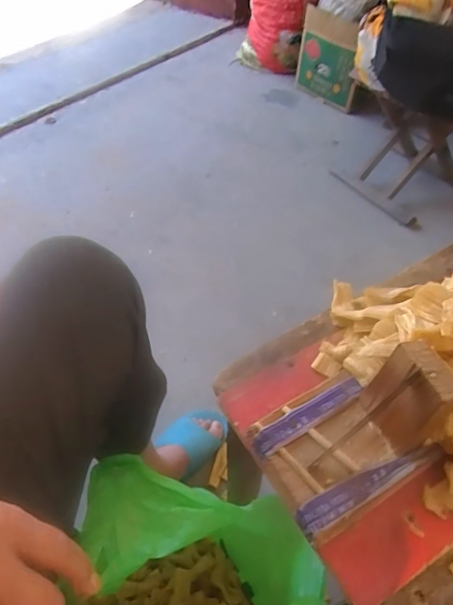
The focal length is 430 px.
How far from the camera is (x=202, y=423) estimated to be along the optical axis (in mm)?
761

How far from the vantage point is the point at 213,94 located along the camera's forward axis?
1647 mm

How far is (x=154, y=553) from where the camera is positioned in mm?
373

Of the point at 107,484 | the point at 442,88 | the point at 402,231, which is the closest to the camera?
the point at 107,484

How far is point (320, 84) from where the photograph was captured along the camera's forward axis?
1.606m

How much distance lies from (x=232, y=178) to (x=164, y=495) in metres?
1.118

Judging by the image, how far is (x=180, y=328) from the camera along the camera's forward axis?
37.39 inches

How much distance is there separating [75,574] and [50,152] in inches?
52.23

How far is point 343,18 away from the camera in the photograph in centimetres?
144.5

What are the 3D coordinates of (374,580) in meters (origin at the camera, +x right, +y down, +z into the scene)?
(0.090, 0.170, 0.263)

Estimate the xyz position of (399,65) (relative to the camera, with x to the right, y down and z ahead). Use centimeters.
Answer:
(37.5, -51.8, 98.6)

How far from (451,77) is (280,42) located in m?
0.926

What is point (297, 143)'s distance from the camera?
142.9 centimetres

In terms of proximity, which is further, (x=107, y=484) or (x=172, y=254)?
(x=172, y=254)

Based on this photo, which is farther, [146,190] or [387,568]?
[146,190]

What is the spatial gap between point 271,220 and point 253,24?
3.242 feet

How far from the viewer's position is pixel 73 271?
39.4 centimetres

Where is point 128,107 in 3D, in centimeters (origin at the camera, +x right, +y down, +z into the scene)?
(-34.7, -68.2, 152.6)

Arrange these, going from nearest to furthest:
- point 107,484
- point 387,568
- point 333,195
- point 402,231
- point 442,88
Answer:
1. point 387,568
2. point 107,484
3. point 442,88
4. point 402,231
5. point 333,195

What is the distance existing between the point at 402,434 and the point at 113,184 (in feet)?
3.664

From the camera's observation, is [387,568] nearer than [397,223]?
Yes

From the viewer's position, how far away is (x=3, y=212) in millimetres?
1161

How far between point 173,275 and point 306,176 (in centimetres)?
57.2
